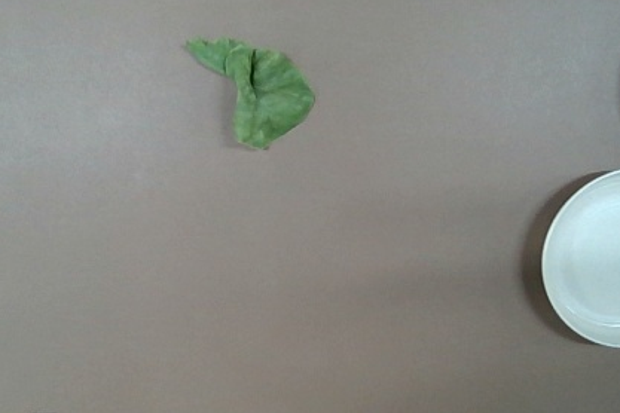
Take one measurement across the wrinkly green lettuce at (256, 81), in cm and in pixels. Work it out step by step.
Real size: about 10.9 cm
Opposite edges: (234, 41), (283, 132)
Apparent size = sqrt((283 - 234)^2 + (132 - 41)^2) = 103 px
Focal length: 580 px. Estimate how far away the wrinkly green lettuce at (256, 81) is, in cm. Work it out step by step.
Distance = focal length * real size / apparent size = 580 * 10.9 / 103 = 61.4 cm
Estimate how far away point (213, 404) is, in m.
0.67
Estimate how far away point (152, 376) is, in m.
0.67
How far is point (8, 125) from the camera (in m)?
0.62
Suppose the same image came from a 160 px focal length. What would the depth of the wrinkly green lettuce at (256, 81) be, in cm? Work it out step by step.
Distance = focal length * real size / apparent size = 160 * 10.9 / 103 = 16.9 cm
